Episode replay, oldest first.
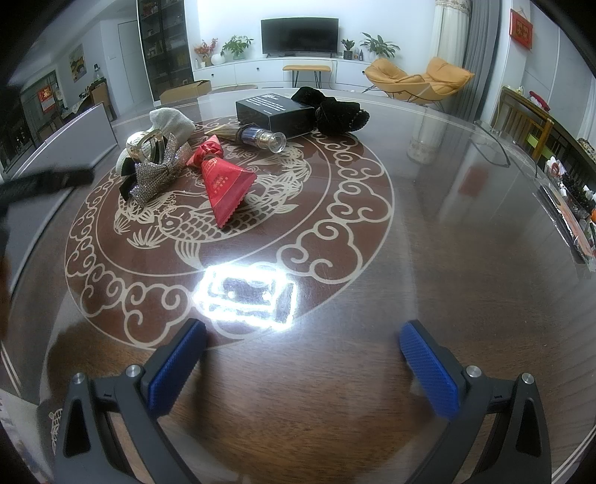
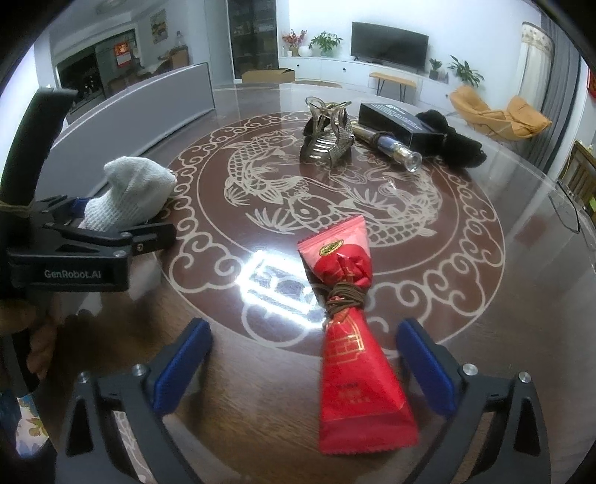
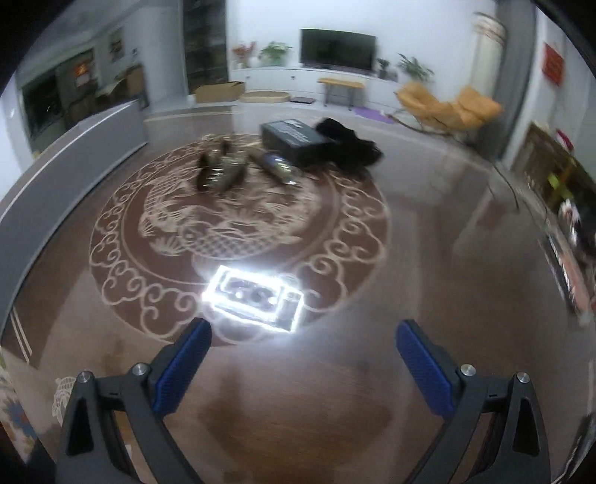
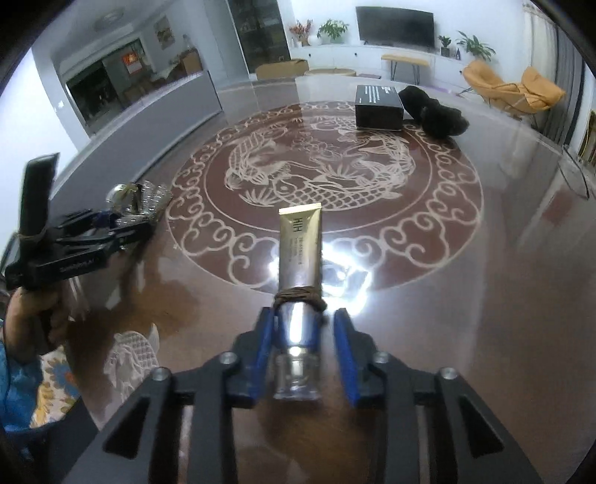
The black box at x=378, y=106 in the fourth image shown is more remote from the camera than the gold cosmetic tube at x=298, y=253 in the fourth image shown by 78 millimeters.
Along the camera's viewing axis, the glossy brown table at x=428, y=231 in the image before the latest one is 190 millimeters out.
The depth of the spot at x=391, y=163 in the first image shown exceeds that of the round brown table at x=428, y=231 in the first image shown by 56 millimeters.
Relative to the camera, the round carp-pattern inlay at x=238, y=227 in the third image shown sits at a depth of 183 millimeters.
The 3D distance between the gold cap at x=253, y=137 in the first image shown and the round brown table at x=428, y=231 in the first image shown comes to 183 millimeters.
